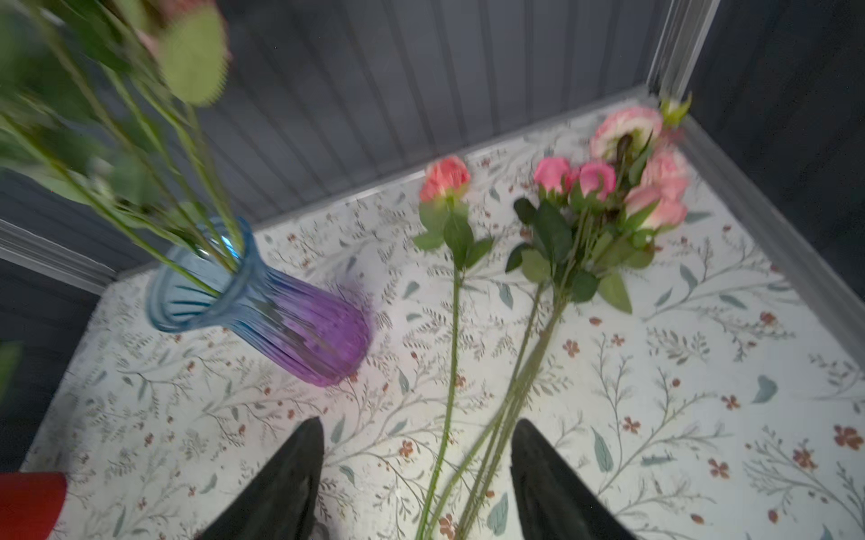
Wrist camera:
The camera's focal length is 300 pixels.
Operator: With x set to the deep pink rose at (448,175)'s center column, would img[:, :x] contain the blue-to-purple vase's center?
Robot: Yes.
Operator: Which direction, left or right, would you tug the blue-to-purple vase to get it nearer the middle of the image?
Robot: Right.
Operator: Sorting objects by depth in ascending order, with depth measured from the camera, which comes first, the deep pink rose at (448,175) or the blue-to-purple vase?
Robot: The blue-to-purple vase.
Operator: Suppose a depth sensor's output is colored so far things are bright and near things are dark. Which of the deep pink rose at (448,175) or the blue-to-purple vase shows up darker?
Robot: The blue-to-purple vase.
